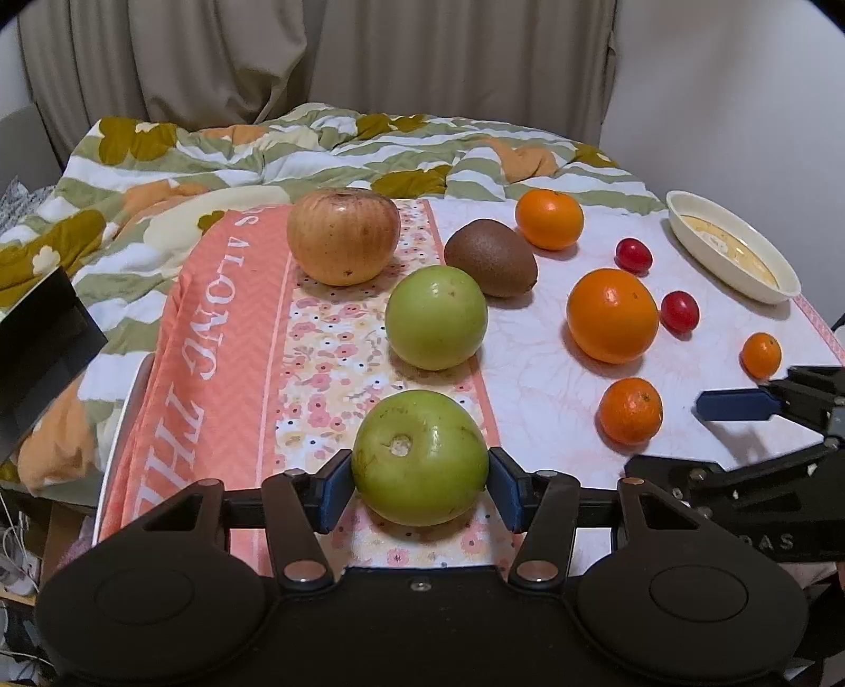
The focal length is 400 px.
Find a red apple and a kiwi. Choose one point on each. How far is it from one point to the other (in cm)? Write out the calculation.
Red apple: at (343, 235), depth ≈ 21.3 cm
Kiwi: at (490, 257), depth ≈ 23.7 cm
Gap across the image ≈ 8.8 cm
Depth gap = 23.7 − 21.3 = 2.4 cm
Total distance = √(gap across the image² + depth gap²) = √(8.8² + 2.4²) = 9.1 cm
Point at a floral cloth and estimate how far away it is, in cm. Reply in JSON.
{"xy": [327, 359], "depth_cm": 21.5}
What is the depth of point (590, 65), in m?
1.052
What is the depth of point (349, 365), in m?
0.213
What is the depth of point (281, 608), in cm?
5.2
